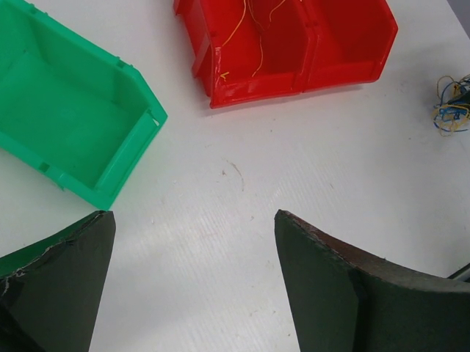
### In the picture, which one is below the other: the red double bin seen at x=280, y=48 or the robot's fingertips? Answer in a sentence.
The robot's fingertips appear below the red double bin seen at x=280, y=48 in the picture.

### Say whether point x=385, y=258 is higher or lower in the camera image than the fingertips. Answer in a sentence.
Point x=385, y=258 is lower in the camera image.

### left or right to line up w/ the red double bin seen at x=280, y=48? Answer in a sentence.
Compared with the jaws, the red double bin seen at x=280, y=48 is off to the right.

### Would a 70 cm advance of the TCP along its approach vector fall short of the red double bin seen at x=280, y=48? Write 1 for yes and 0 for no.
0

